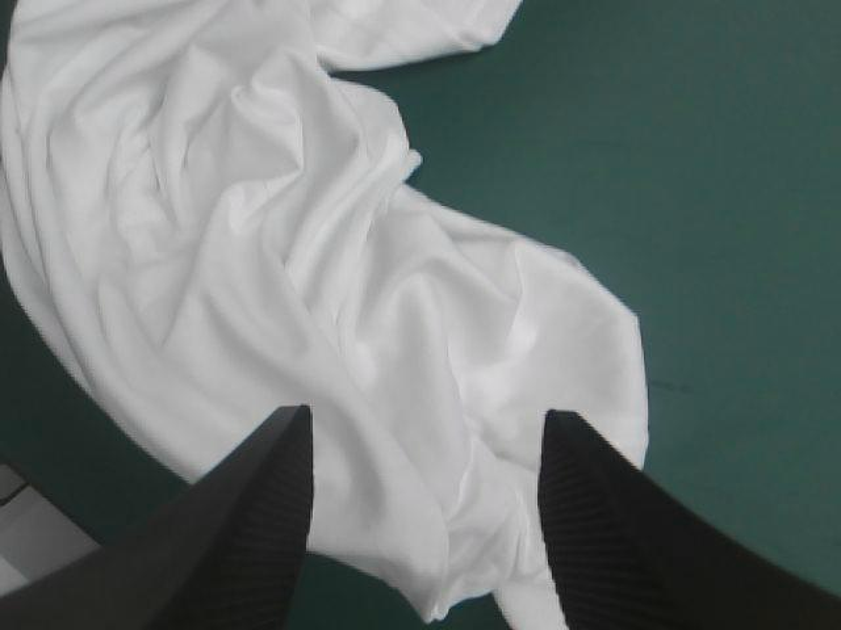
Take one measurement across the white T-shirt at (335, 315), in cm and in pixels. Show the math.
Physical size ≈ 25.2 cm
Edges: (29, 315), (632, 315)
Apparent size = 632 - 29 = 603 px
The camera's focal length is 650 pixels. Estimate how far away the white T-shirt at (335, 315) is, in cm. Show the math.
Distance from the camera = focal length * physical size / apparent size = 650 * 25.2 / 603 = 27.2 cm
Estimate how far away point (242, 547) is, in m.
0.08
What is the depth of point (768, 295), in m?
0.29
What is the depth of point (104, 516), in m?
0.31
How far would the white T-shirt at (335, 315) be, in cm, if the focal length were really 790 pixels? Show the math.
Distance from the camera = focal length * physical size / apparent size = 790 * 25.2 / 603 = 33.0 cm
